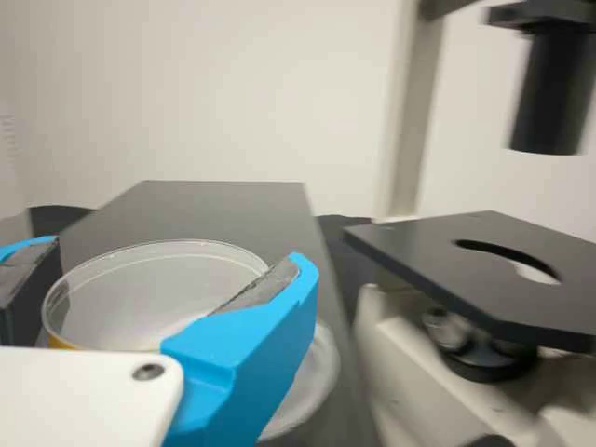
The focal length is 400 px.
the depth at pixel 36,45?
A. 476 millimetres
B. 937 millimetres
C. 1844 millimetres
Answer:
B
At what distance from the camera does pixel 426,261 appear?
A. 469 millimetres
B. 290 millimetres
Answer:
B
How far do you reckon pixel 426,261 is from pixel 442,25?
A. 221 millimetres
B. 157 millimetres
Answer:
A
Pick the farther one: pixel 16,232 or pixel 141,158.
A. pixel 141,158
B. pixel 16,232
Answer:
A
Please report the distance between the lens and pixel 33,71.
A. 1958 millimetres
B. 466 millimetres
C. 227 millimetres
D. 955 millimetres
Answer:
D
Which of pixel 442,25 and pixel 38,44 is at the greater distance from the camera?
A. pixel 442,25
B. pixel 38,44
Answer:
B
